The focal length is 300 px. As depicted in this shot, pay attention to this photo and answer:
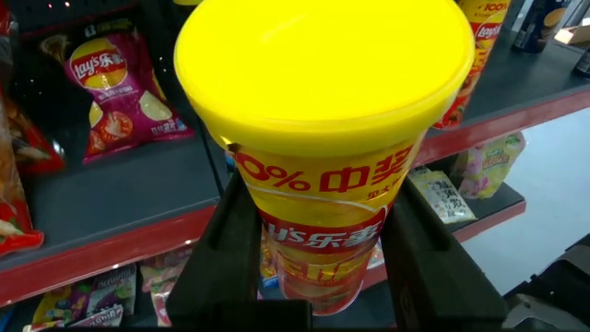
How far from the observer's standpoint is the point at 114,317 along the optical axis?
65.1cm

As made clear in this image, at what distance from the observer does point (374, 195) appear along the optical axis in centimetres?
7.1

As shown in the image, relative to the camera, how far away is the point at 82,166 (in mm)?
448

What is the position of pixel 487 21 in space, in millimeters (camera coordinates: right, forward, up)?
(253, 394, 200)

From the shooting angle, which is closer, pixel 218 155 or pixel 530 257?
pixel 218 155

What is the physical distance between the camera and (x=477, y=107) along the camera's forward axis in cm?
53.2

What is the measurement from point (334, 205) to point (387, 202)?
0.060 feet

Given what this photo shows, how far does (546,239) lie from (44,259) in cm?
186.6

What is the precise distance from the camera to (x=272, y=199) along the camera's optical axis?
7.4cm

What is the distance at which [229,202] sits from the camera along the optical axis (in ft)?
0.302

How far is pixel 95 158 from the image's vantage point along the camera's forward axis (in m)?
0.458

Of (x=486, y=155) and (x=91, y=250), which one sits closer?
(x=91, y=250)

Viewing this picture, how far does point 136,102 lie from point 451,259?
0.470 meters

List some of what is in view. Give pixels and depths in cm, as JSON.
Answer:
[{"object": "yellow-lidded yellow cardboard chip can", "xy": [323, 83], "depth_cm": 5.5}]

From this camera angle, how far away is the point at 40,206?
0.388 meters

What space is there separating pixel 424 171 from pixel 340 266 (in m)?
0.963

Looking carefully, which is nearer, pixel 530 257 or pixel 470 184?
pixel 470 184

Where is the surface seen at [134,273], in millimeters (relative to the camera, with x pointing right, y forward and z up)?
(-413, 754, -258)
